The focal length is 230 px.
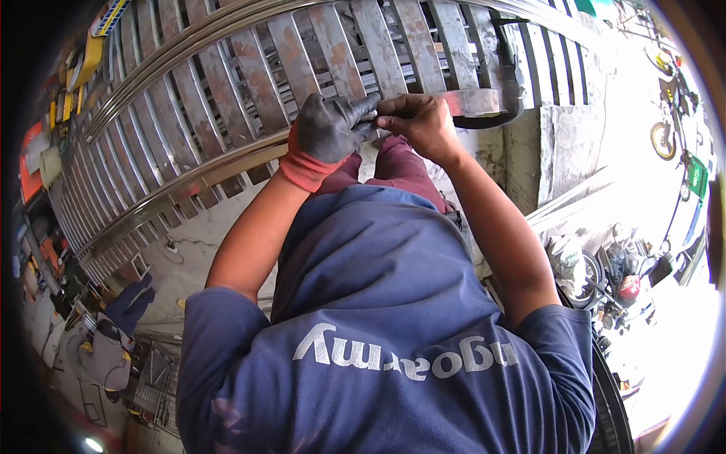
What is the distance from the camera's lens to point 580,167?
116.7cm

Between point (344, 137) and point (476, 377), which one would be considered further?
point (344, 137)

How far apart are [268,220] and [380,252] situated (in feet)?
0.54

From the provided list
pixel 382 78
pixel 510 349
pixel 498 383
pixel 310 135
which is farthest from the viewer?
pixel 382 78

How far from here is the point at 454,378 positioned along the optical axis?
0.18 m

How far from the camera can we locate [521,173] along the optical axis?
3.969 ft

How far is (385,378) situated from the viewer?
183 millimetres

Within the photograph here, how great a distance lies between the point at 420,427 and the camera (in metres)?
0.13

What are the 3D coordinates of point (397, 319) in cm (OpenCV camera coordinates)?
(3.1, 9.7, 24.5)

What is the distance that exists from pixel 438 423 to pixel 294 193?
0.33 m

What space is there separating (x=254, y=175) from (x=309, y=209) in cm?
14.1

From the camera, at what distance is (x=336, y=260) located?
30.4 cm

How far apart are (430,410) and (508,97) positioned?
0.56 metres

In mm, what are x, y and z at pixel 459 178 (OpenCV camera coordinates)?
(136, -80, 324)

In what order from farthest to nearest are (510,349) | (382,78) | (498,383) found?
(382,78) > (510,349) > (498,383)

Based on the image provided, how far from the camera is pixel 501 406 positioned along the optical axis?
0.14 meters

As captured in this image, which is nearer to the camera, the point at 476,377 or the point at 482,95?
the point at 476,377

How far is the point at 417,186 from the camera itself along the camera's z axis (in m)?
0.60

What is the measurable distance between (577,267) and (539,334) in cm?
174.4

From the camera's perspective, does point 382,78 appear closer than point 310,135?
No

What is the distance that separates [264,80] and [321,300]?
382 millimetres

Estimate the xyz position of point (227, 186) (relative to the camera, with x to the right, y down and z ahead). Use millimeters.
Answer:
(-306, -98, 432)

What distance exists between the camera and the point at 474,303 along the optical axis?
271 millimetres
